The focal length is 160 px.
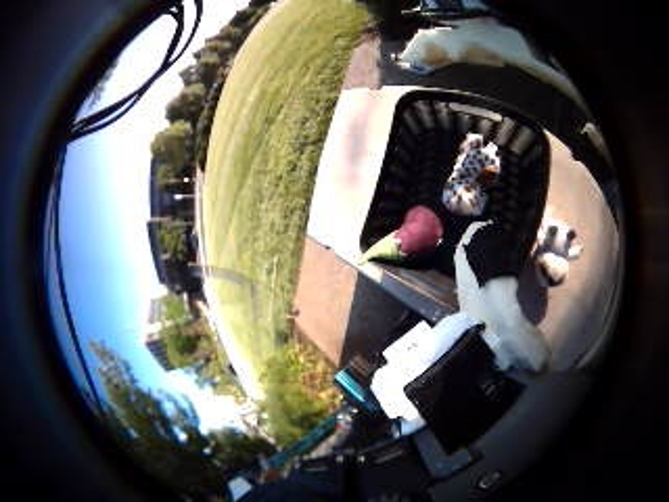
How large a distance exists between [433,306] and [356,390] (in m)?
0.330

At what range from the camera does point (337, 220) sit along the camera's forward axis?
1.790ft

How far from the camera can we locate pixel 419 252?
11.66 inches

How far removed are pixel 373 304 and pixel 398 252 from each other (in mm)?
951

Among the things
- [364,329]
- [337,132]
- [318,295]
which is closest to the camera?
[337,132]

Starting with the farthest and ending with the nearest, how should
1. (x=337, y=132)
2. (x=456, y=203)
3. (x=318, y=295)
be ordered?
(x=318, y=295)
(x=337, y=132)
(x=456, y=203)

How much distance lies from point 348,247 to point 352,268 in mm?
709

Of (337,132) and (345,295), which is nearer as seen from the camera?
(337,132)

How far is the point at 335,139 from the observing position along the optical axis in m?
0.491

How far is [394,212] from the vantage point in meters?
0.374

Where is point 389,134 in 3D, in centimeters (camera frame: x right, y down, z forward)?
(10.3, -20.8, 24.5)

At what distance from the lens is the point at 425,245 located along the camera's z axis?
0.951 ft

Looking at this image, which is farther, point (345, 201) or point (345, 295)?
point (345, 295)

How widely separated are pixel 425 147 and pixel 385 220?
215mm

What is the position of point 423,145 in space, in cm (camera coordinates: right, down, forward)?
(22.1, -25.2, 31.7)

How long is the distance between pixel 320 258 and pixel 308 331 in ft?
3.462

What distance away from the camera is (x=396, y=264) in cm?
32.9

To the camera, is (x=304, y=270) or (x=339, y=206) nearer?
(x=339, y=206)

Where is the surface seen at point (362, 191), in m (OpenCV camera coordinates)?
(0.086, -0.168, 0.458)

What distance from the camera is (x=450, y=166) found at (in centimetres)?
28.8

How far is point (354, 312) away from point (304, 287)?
2.234 feet

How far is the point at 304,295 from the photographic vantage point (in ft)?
5.745

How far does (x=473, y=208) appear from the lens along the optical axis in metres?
0.227
